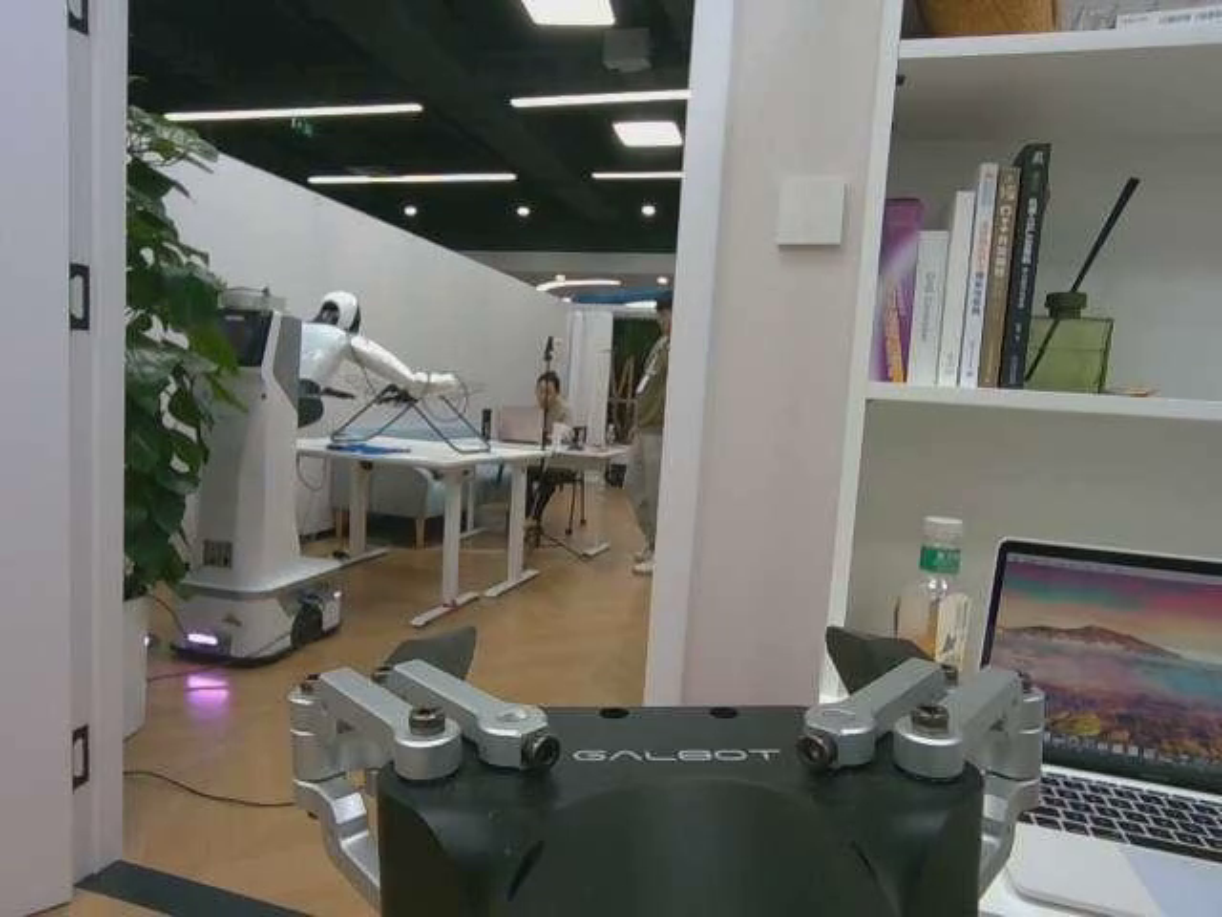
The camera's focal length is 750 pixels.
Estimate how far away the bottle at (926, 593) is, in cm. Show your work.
True size ≈ 5.9 cm
Edge pixels: (902, 593), (961, 593)
Size in the image = 961 − 902 = 59 px
Distance = focal length × true size ÷ size in the image = 750 × 5.9 ÷ 59 = 75.0 cm
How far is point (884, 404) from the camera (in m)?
1.001
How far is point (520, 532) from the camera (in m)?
4.066
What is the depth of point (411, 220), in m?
6.855
